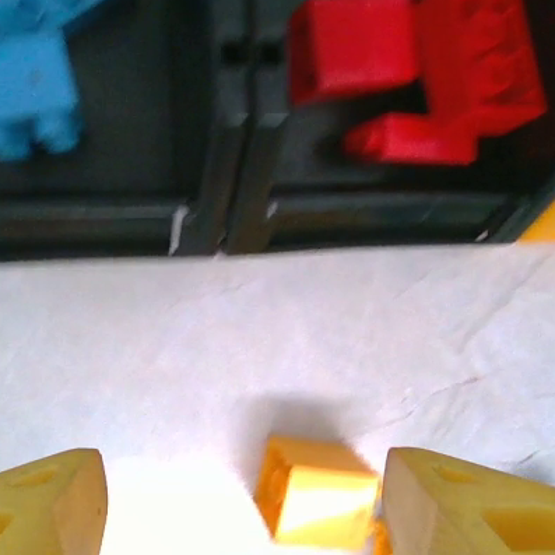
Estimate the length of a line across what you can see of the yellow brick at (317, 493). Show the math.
Actual span ≈ 4.3 cm
Endpoints: (310, 547), (324, 441)
Span in pixels = √((324 - 310)² + (547 - 441)²) = 107 px
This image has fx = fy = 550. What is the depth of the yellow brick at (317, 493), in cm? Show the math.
Depth = focal length · actual span / span in pixels = 550 · 4.3 / 107 = 22.1 cm
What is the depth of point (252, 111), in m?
0.142
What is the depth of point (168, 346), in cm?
22.3
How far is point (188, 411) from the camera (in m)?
0.228
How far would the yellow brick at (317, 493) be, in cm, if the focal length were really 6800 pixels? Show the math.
Depth = focal length · actual span / span in pixels = 6800 · 4.3 / 107 = 273.3 cm
